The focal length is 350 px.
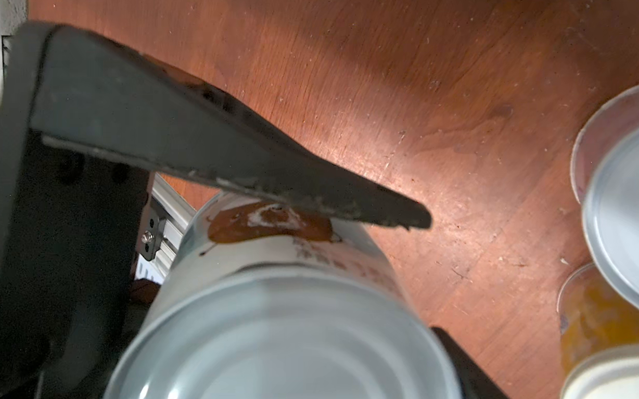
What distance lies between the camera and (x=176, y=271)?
0.258 ft

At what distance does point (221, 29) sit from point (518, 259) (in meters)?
0.246

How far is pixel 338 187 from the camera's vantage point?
2.81 inches

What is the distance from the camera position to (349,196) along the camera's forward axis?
2.85 inches

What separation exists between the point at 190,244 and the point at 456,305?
194 millimetres

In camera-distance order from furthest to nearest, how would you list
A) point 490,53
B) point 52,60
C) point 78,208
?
point 490,53 > point 78,208 > point 52,60

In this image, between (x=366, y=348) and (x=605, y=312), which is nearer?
(x=366, y=348)

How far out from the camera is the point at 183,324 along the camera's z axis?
66 mm

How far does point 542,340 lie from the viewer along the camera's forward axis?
217 mm

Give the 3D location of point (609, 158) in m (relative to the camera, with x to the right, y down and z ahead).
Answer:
(0.093, -0.014, 0.125)

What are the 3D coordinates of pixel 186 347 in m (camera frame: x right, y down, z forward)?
(-0.026, 0.026, 0.068)

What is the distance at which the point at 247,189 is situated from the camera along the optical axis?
2.62 inches

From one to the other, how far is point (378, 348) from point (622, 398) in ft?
0.365

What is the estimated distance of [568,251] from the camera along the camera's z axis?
196 millimetres

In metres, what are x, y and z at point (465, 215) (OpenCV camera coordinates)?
(0.082, 0.007, 0.214)

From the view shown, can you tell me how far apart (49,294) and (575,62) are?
0.704 feet

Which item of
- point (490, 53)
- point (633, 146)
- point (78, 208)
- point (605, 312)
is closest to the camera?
point (78, 208)

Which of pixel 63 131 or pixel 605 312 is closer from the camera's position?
pixel 63 131

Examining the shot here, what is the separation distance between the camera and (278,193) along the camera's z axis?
0.068 m

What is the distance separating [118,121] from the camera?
60 mm

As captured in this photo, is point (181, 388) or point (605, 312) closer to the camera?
point (181, 388)

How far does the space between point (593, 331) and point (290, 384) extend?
0.136 m

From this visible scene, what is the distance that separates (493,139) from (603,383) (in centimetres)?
10.4
